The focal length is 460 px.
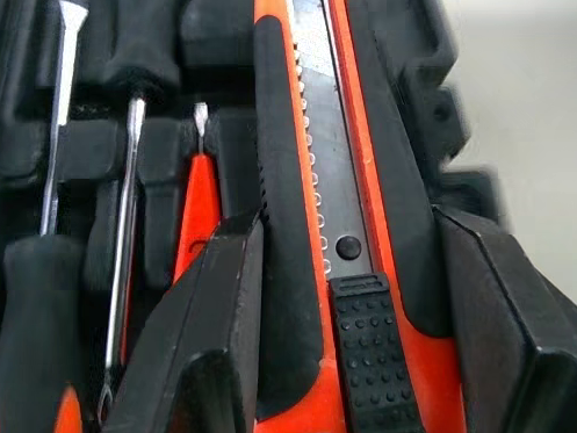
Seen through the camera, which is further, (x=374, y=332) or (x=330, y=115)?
(x=330, y=115)

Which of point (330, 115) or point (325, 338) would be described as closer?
point (325, 338)

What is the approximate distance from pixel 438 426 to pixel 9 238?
11.2 centimetres

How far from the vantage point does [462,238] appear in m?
0.083

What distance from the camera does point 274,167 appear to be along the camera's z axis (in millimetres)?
109

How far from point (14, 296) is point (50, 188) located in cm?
2.9

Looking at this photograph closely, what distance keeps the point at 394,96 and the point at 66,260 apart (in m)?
0.094

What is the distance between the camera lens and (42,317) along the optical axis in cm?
11.0

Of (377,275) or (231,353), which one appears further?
(377,275)

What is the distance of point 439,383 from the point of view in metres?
0.084

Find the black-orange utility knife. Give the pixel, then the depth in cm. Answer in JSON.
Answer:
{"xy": [330, 210], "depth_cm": 10.8}

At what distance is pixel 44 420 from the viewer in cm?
10.2

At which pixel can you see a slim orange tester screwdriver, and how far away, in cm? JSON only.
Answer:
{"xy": [199, 210], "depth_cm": 11.5}

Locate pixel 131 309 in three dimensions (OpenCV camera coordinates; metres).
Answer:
(-0.039, 0.023, 0.116)

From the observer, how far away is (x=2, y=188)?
126mm

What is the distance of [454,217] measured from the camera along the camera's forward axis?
94mm

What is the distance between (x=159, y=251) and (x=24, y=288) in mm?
32

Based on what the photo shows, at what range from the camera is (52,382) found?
0.347ft

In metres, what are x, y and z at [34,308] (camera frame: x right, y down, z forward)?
(-0.060, 0.022, 0.111)
